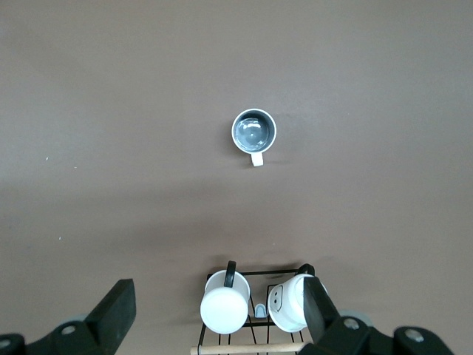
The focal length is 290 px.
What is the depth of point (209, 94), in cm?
61.0
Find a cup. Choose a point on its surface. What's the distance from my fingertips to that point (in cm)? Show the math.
Where the fingertips would meet: pixel (219, 282), depth ≈ 16.4 cm
Cup: pixel (224, 306), depth ≈ 50.1 cm
Forward = object depth - fingertip depth = 50.1 - 16.4 = 33.7 cm
Right of the fingertips ≈ -1.4 cm
Down from the fingertips ≈ 16.5 cm
Total distance = sqrt(forward^2 + right^2 + down^2) = sqrt(33.7^2 + (-1.4)^2 + 16.5^2) = 37.5 cm
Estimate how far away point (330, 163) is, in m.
0.622
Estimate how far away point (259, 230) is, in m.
0.645
